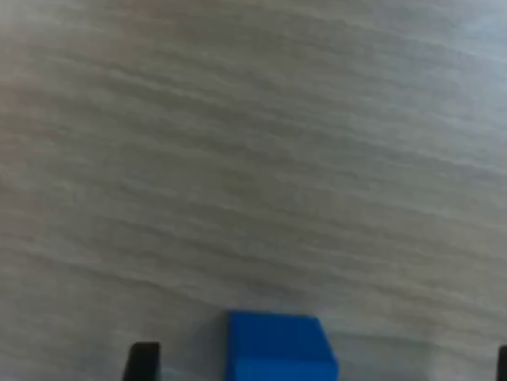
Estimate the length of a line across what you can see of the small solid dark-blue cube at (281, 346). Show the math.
Actual span ≈ 2.6 cm
Edge pixels: (229, 346), (329, 346)
Span in the image = 329 − 229 = 100 px
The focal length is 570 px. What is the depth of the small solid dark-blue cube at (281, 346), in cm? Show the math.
Depth = focal length × actual span / span in the image = 570 × 2.6 / 100 = 14.8 cm
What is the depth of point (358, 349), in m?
0.168
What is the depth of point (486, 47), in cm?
15.8
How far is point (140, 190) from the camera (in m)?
0.161
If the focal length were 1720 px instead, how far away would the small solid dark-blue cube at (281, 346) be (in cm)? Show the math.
Depth = focal length × actual span / span in the image = 1720 × 2.6 / 100 = 44.7 cm
